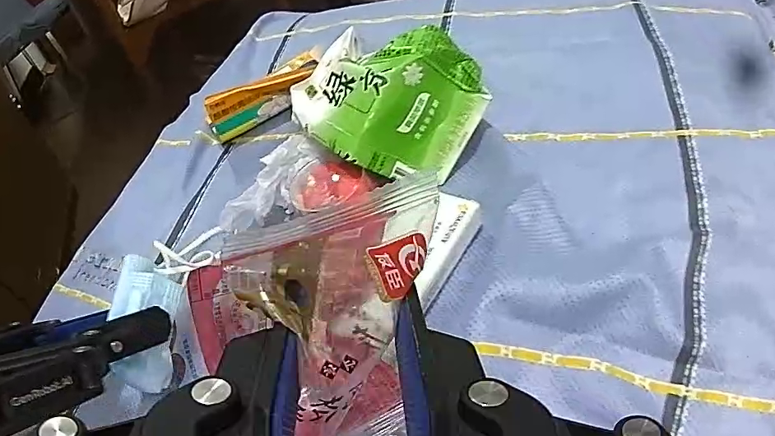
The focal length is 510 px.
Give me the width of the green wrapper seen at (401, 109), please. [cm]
The green wrapper seen at (401, 109): about 9.5 cm.
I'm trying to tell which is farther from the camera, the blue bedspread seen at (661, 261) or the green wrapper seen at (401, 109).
The green wrapper is further.
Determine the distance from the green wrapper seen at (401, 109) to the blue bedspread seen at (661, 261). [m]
~0.148 m
